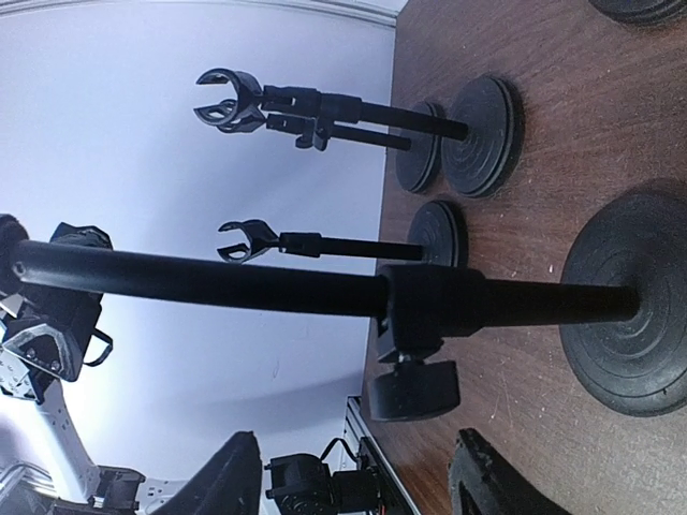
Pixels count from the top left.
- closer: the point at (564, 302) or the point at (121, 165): point at (564, 302)
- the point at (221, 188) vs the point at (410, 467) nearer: point at (410, 467)
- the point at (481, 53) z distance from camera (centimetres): 30
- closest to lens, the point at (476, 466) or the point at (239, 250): point at (476, 466)
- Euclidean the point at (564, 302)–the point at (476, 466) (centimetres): 7
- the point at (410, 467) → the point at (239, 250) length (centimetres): 31
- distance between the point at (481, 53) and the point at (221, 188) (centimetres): 44
